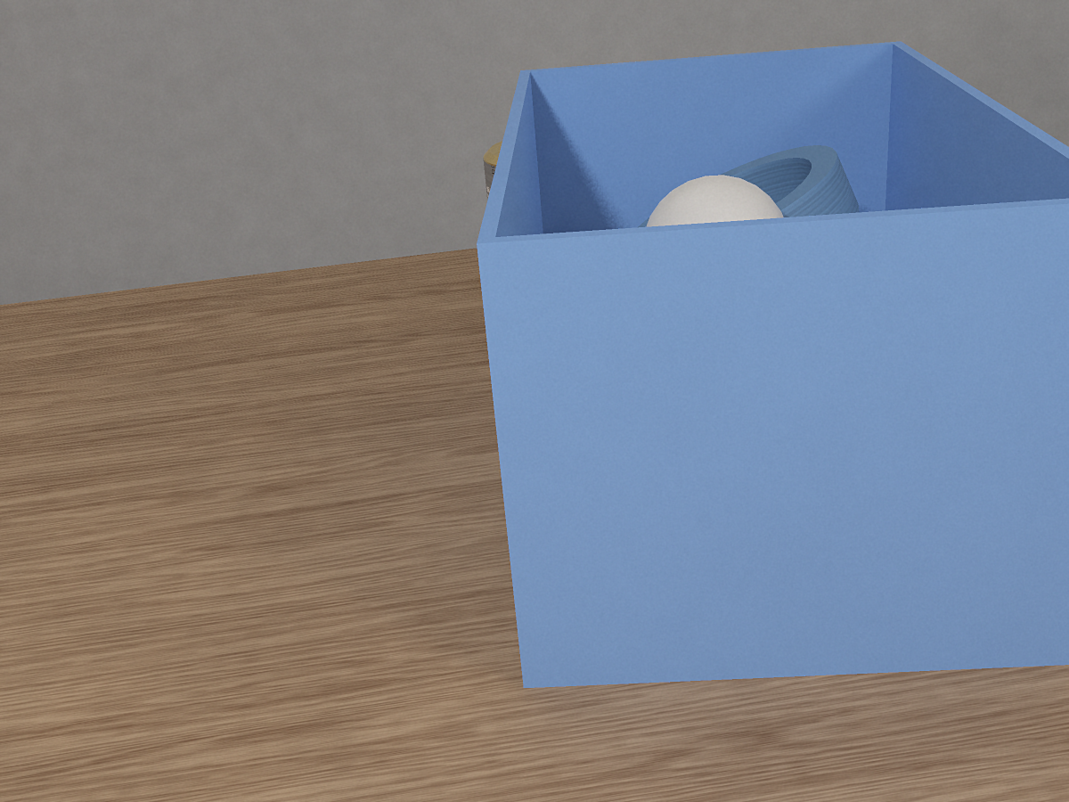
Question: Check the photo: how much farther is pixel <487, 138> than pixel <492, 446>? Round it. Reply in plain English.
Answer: Just about 222 centimetres.

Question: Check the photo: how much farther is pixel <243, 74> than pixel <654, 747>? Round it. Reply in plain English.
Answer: Just about 236 centimetres.

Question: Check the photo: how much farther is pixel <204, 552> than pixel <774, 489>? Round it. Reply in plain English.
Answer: Just about 14 centimetres.

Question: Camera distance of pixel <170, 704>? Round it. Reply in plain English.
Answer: I'd say 44 centimetres.

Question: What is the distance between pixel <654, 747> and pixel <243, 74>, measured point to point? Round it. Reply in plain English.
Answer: Best guess: 261 centimetres.

